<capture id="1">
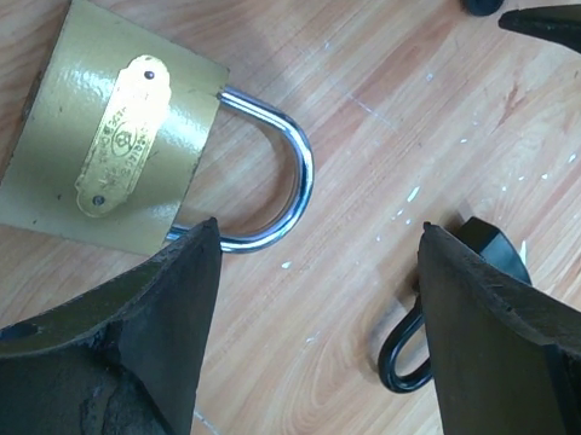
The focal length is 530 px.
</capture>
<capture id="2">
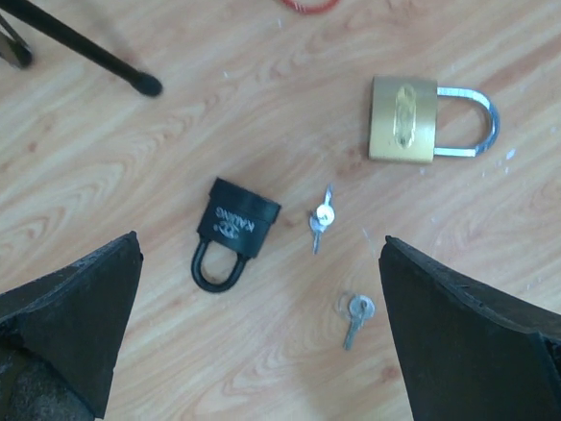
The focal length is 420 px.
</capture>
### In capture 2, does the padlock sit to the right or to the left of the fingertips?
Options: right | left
right

